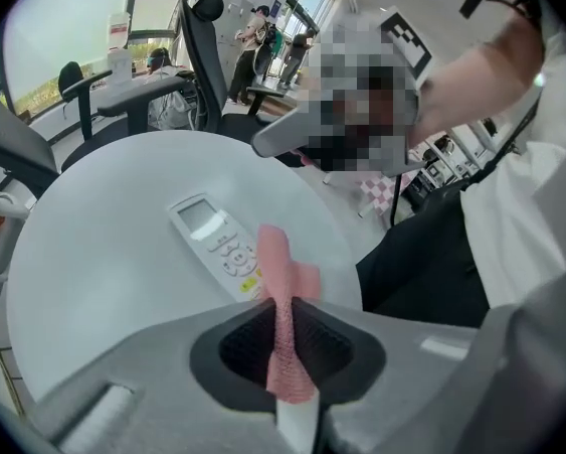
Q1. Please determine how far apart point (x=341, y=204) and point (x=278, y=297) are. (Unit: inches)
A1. 58.3 inches

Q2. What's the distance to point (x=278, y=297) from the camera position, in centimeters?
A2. 10.1 centimeters

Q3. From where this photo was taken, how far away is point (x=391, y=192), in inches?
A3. 43.4 inches

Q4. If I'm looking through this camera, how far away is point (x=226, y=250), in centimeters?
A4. 13.5 centimeters

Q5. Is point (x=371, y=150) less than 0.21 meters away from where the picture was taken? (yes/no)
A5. yes

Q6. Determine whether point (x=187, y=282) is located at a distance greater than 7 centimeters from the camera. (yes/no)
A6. yes

